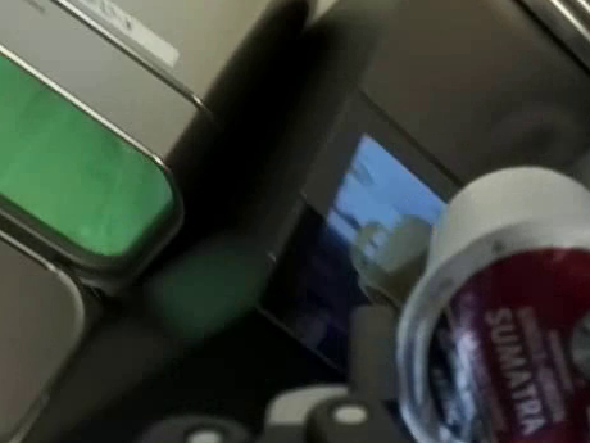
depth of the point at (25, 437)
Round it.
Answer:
46 centimetres
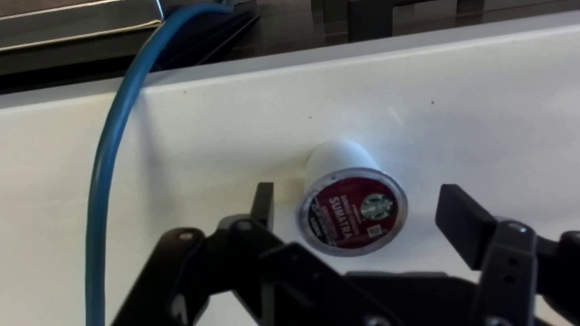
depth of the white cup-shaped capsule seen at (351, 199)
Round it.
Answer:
15 centimetres
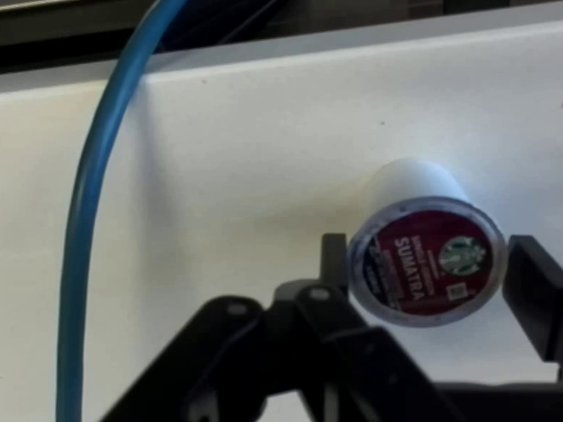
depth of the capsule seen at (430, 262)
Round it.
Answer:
16 centimetres
